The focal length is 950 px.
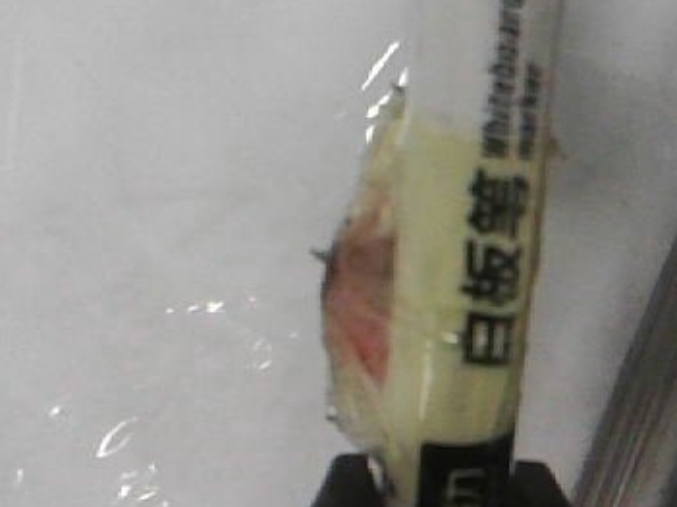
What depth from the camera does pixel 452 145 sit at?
0.083m

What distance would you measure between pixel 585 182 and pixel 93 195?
0.109 meters

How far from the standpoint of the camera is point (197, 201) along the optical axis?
181 millimetres

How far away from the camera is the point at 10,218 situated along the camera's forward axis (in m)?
0.169

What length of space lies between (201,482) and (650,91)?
0.145 metres

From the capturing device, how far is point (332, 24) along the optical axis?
204mm

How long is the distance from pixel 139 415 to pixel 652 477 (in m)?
0.105

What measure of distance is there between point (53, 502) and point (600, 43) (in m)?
0.161

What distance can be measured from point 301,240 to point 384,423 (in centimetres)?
9.4

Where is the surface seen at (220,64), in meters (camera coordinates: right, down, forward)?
(-0.023, -0.037, 0.191)

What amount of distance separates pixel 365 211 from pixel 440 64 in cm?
2.2

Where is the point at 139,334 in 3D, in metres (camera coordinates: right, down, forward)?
(-0.034, 0.014, 0.170)

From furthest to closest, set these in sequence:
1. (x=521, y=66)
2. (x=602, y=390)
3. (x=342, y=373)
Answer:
(x=602, y=390) > (x=342, y=373) > (x=521, y=66)

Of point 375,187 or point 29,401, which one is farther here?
point 29,401

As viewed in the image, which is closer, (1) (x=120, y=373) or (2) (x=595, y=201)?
(1) (x=120, y=373)

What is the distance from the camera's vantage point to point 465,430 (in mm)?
91

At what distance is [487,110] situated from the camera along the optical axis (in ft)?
0.269

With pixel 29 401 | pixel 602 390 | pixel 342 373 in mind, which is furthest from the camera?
pixel 602 390

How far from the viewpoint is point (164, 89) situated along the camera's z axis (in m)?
0.186

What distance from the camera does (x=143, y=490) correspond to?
0.535 feet

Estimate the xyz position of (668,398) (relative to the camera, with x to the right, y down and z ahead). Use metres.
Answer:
(0.072, 0.032, 0.202)

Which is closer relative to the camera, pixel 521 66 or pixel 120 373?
pixel 521 66

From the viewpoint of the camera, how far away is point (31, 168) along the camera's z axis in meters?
0.172
